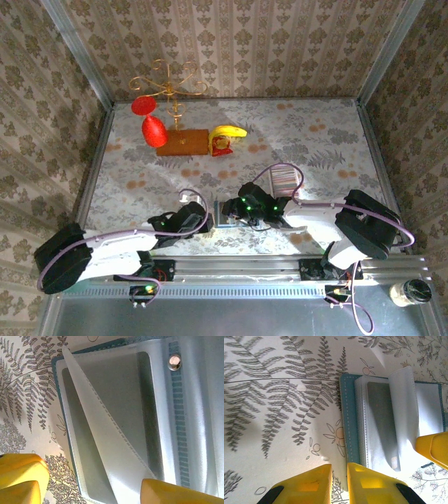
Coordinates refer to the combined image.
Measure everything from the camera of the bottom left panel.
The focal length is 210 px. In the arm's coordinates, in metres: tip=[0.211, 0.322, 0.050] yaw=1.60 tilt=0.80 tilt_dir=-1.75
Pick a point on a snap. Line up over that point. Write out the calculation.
Snap: pixel (174, 361)
Where the gripper would land: (112, 476)
Error right in the image ≈ 0.021 m
Error up in the image ≈ 0.056 m
Image right, in the arm's axes = (cos(yaw), sin(yaw)) = (cos(1.60), sin(1.60)) = (-0.029, 1.000)
Image up, in the arm's axes = (-sin(yaw), cos(yaw)) = (-1.000, -0.029)
Move = error right × image right + error up × image up = 0.021 × (-0.029, 1.000) + 0.056 × (-1.000, -0.029) = (-0.057, 0.019) m
New position = tip + move = (0.211, 0.322) + (-0.057, 0.019) = (0.154, 0.341) m
Distance to move = √((-0.057)² + 0.019²) = 0.060 m
Lined up already (within 0.02 m)? 0.060 ≥ 0.02, so no
